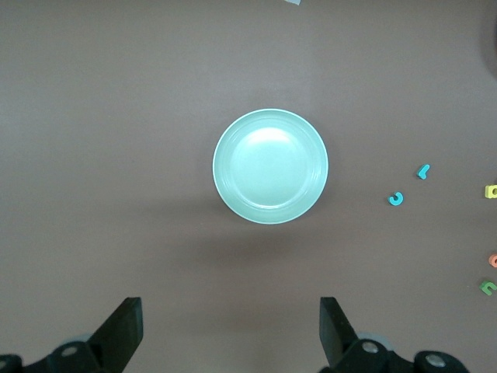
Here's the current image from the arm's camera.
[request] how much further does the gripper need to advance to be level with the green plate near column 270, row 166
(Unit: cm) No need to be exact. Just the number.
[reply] 37
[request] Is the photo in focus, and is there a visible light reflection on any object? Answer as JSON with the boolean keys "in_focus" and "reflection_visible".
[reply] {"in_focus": true, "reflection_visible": true}
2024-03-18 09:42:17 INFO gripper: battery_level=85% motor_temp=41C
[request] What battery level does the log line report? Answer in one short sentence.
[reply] The battery level is 85%.
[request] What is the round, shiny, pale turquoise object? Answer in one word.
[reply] Plate
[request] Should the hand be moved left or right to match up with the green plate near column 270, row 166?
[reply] right
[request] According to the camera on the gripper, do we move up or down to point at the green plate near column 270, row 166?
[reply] up
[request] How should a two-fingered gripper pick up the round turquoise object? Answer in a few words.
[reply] Pinch it gently by the rim.
